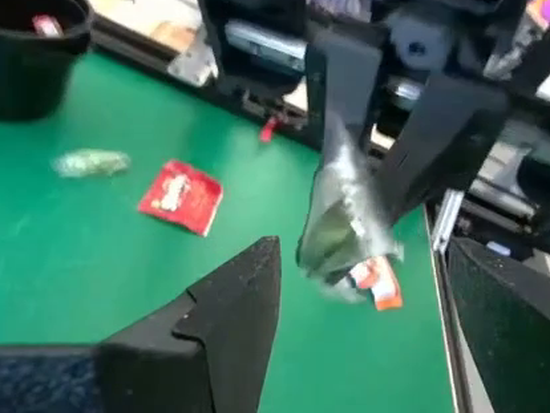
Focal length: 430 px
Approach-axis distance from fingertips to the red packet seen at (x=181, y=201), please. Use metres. approx. 0.332 m
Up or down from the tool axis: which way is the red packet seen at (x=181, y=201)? down
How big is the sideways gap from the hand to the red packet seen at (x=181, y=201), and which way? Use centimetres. 17.0 cm to the left
